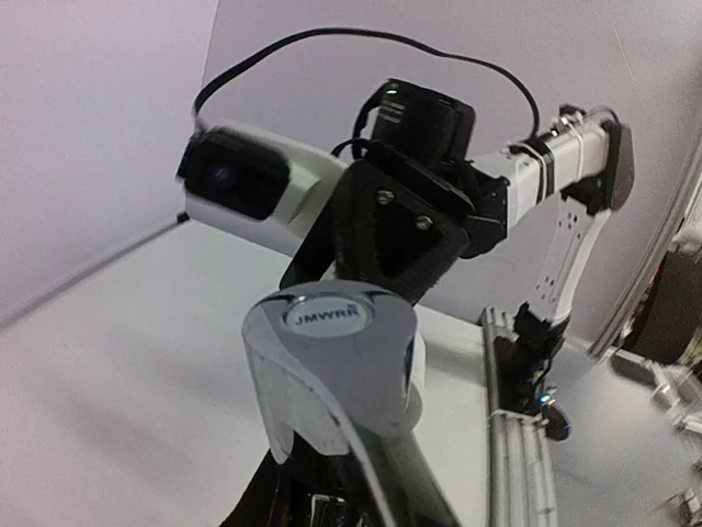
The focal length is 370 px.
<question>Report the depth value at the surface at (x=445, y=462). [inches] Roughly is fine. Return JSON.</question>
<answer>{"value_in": 17}</answer>
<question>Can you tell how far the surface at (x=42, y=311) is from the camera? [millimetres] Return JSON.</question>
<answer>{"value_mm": 463}</answer>
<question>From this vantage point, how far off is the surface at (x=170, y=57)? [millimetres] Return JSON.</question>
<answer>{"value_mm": 619}</answer>
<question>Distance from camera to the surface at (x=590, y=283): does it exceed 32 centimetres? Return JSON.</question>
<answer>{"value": true}</answer>
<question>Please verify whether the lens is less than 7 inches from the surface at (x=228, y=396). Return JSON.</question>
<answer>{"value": false}</answer>
